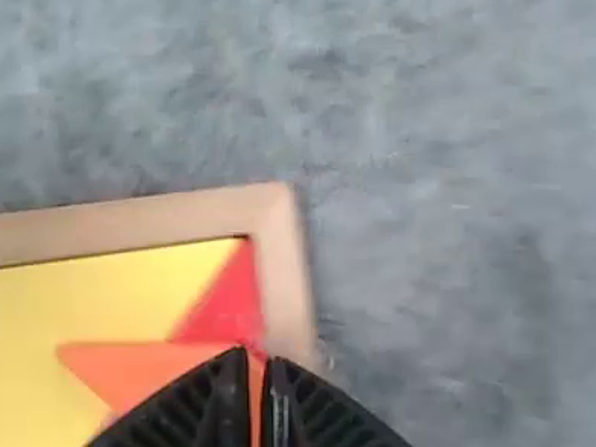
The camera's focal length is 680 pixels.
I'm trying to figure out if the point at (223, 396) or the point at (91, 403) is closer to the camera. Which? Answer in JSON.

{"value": "point at (223, 396)"}

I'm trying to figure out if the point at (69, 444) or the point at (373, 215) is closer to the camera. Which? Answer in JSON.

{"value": "point at (69, 444)"}

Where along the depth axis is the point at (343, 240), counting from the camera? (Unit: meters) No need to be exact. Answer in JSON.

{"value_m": 0.16}

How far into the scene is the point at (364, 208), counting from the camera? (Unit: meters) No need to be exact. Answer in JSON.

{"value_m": 0.16}

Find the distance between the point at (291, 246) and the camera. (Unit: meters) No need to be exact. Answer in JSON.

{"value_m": 0.15}

